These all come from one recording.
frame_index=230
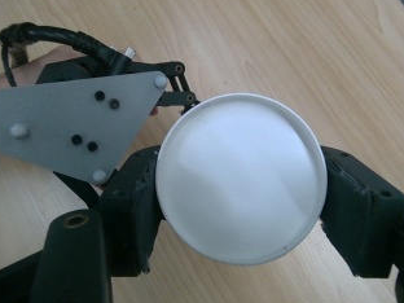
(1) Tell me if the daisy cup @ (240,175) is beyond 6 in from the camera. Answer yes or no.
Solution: No.
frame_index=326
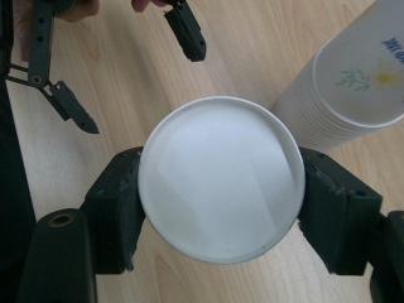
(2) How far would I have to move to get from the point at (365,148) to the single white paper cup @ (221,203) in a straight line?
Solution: Around 10.0 in.
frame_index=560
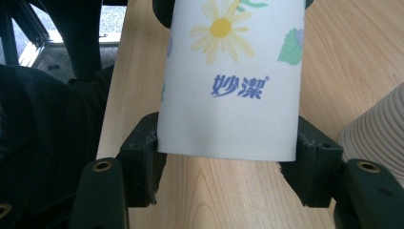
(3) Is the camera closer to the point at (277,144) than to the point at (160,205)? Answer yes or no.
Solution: Yes.
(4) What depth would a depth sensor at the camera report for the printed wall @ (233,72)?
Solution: Around 2.5 in.
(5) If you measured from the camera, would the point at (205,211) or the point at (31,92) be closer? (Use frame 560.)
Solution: The point at (205,211).
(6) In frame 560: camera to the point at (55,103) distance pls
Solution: Around 11.1 in.
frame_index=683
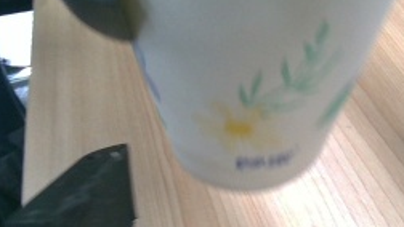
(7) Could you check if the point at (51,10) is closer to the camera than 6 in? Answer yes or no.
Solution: No.
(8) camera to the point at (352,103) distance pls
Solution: Around 8.9 in.
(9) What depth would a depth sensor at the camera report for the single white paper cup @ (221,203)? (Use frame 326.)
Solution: Around 3.5 in.
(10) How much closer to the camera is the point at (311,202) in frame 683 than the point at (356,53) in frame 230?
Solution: 5.8 in.
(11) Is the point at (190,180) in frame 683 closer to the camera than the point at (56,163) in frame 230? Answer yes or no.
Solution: No.
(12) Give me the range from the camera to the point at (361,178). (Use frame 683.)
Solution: Around 7.4 in.
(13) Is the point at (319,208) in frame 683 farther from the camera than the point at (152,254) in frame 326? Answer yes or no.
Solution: No.
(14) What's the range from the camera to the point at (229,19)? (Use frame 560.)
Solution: Around 2.6 in.
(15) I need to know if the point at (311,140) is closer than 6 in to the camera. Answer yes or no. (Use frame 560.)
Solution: Yes.
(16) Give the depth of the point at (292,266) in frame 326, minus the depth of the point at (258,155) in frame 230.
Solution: 6.6 in.
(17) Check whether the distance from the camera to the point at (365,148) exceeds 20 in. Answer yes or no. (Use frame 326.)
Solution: No.
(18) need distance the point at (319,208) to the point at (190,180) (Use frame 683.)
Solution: Around 3.0 in.
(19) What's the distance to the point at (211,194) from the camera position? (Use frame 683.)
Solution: Around 7.9 in.
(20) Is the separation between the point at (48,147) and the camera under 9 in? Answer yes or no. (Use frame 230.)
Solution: Yes.
